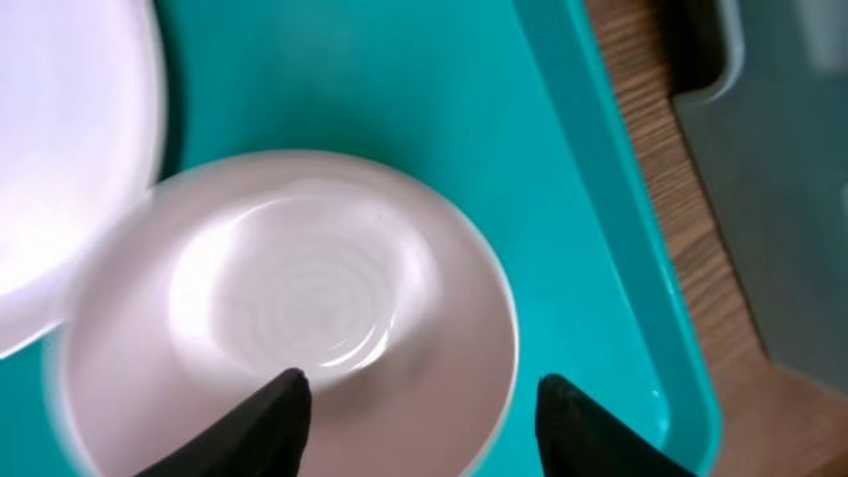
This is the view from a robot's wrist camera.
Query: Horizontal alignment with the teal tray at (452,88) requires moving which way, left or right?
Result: Right.
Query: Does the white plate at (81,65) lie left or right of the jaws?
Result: Left.
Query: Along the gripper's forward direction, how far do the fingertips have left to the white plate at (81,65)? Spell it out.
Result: Six centimetres.
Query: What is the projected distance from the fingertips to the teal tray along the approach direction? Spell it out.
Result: Nine centimetres.
